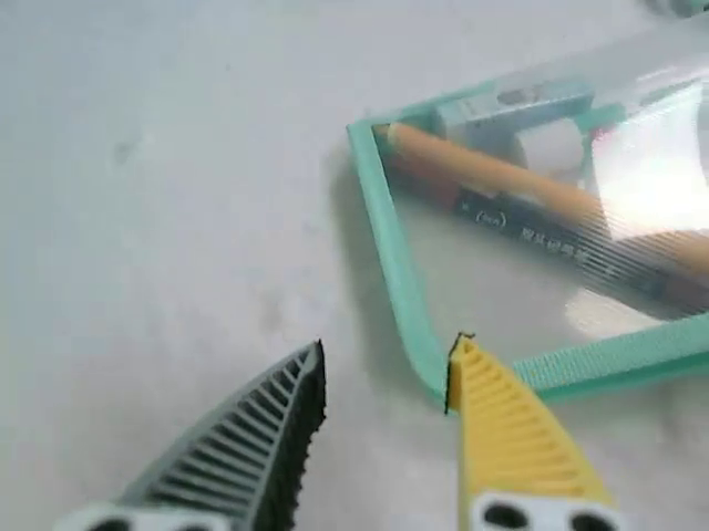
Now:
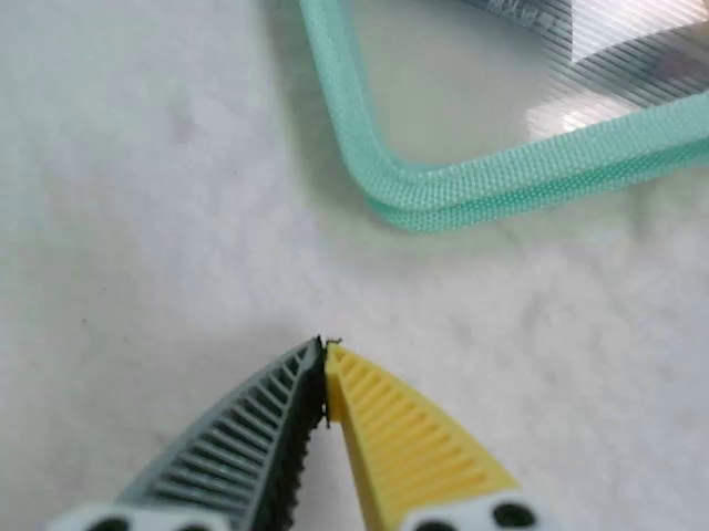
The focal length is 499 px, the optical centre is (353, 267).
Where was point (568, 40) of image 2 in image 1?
[588, 265]
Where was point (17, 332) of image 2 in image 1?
[110, 497]
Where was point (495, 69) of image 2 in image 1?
[530, 286]
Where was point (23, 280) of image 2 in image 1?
[124, 448]
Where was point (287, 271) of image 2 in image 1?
[352, 453]
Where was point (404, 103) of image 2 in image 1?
[455, 310]
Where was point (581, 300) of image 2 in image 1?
[624, 497]
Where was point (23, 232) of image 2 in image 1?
[131, 405]
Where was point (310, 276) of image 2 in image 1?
[372, 458]
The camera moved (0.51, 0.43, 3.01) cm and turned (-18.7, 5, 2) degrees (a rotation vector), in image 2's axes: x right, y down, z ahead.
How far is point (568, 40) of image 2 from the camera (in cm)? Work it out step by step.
Match in image 1: (588, 265)
Lens distortion: small
Corrected for the turn = (588, 265) rotated by (18.7, -5, -2) degrees = (545, 91)
Disparity in y = 91 − 40 = 51 px
Pixels from centre = 91 − 267 = -176 px
Depth = (focal length × move down − pixels from centre × move ahead) ÷ disparity = (499 × 0.43 − (-176) × 3.01) ÷ 51 = (214.57 − (-529.76)) ÷ 51 = 744.33 ÷ 51 = 14.6 cm
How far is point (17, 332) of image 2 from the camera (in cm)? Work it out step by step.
Match in image 1: (110, 497)
Lens distortion: small
Corrected for the turn = (110, 497) rotated by (18.7, -5, -2) degrees = (84, 334)
Disparity in x = 84 − 17 = 67 px
Pixels from centre = 84 − 353 = -269 px
Depth = (focal length × move right − pixels from centre × move ahead) ÷ disparity = (499 × 0.51 − (-269) × 3.01) ÷ 67 = (254.49 − (-809.69)) ÷ 67 = 1064.18 ÷ 67 = 15.9 cm
